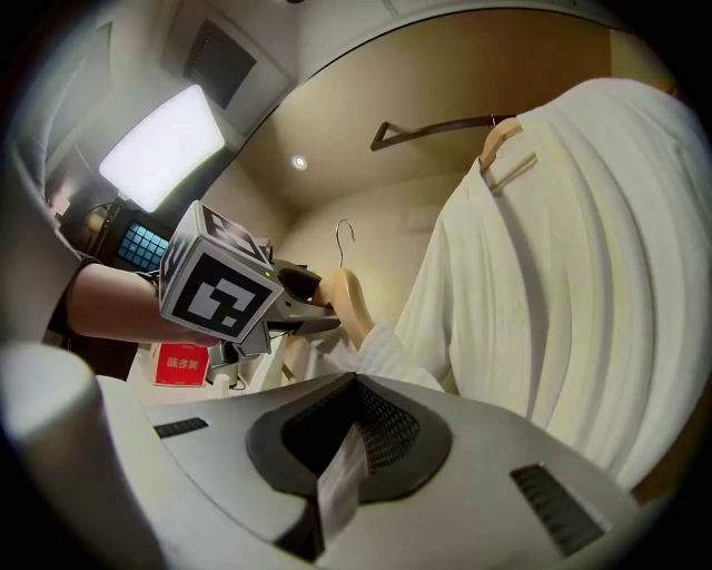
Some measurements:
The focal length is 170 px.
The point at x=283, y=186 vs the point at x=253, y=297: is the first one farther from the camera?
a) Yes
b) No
a
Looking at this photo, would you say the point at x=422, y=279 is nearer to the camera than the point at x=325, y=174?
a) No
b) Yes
b
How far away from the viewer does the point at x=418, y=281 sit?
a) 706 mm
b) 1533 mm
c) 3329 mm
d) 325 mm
d
